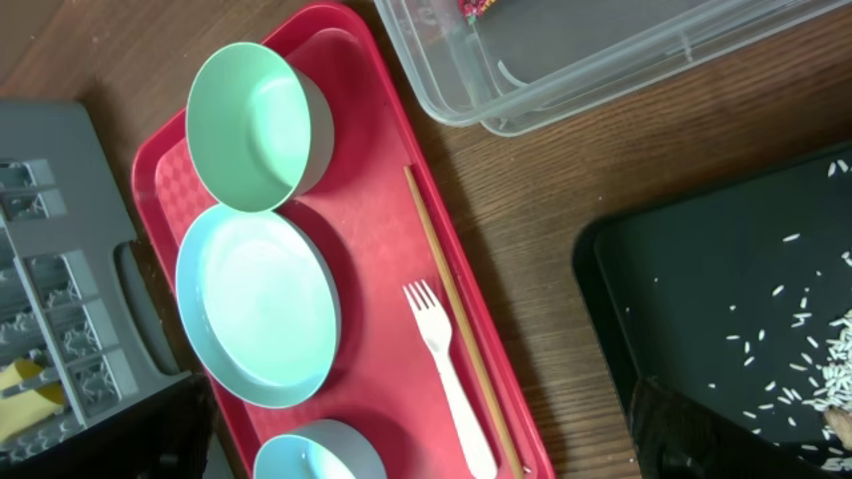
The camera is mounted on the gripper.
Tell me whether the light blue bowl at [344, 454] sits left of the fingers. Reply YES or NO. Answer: YES
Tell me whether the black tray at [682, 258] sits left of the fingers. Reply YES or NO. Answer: NO
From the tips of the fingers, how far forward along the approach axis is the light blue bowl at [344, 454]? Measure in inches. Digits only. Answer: 6.4
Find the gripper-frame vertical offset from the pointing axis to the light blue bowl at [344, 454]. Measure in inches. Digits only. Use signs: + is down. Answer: 8.7
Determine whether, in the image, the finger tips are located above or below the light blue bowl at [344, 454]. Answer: above
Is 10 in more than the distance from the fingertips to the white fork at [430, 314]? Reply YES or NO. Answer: YES
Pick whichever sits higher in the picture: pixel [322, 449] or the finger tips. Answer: the finger tips
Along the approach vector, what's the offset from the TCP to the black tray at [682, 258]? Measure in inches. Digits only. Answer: 5.8
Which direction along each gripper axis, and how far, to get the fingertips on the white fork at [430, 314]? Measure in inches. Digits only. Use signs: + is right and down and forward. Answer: 0.2, 4.3, 7.5
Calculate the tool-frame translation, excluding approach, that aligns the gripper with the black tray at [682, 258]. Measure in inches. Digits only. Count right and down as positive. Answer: 5.8, 1.6
